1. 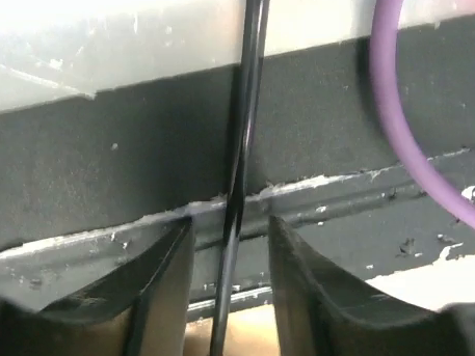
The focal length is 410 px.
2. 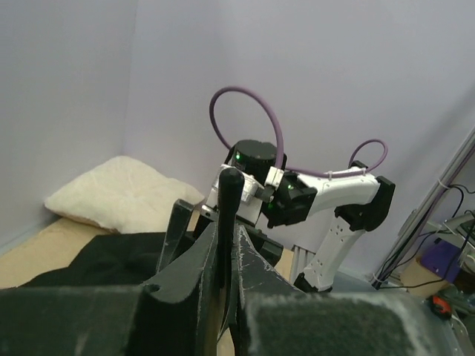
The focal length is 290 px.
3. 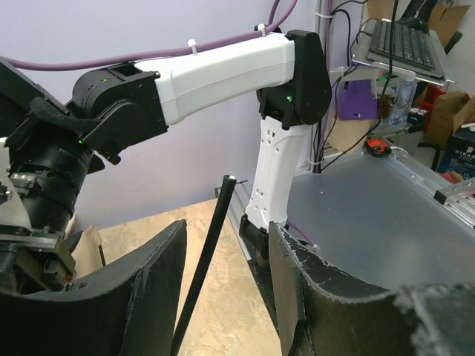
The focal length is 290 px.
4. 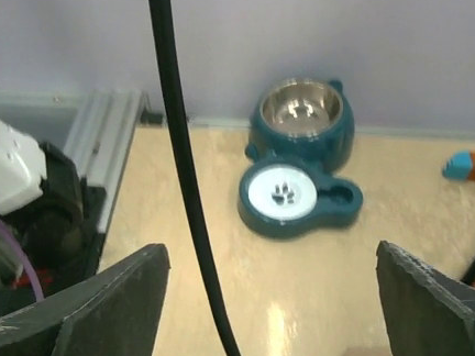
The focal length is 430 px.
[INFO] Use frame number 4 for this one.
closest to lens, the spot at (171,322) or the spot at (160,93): spot at (171,322)
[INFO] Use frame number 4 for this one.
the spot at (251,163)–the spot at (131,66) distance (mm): 239
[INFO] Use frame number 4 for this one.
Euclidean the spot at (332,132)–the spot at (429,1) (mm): 214
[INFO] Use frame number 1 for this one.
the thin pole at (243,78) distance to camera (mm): 121
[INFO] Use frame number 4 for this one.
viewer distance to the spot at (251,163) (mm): 641
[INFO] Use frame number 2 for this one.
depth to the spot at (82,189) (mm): 833
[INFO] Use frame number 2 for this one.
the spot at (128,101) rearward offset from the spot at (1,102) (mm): 409
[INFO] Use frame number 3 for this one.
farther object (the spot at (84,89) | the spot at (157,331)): spot at (84,89)
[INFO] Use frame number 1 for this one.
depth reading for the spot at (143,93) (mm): 119
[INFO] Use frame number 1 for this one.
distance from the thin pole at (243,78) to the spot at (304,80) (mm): 19
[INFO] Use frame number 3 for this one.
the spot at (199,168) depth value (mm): 778
